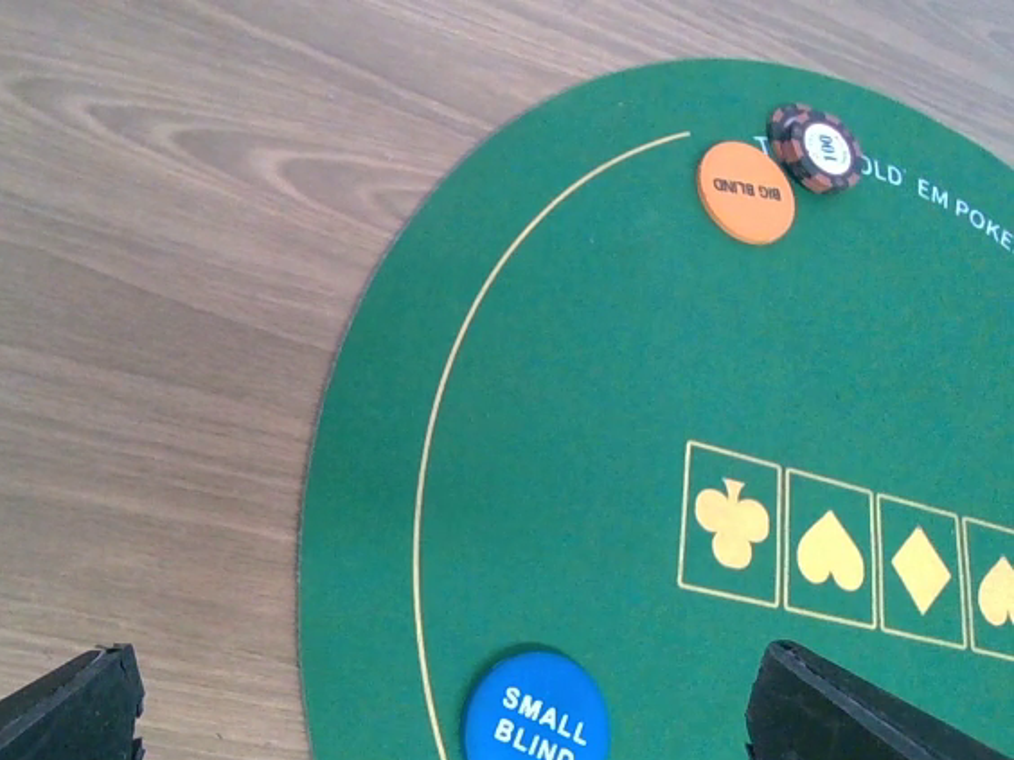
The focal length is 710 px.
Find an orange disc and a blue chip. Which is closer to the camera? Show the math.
Orange disc: at (745, 187), depth ≈ 30.5 cm
Blue chip: at (536, 726), depth ≈ 21.7 cm
Comparison: 21.7 < 30.5
Closer: blue chip
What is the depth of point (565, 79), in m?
0.30
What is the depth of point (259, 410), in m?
0.22
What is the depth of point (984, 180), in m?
0.36
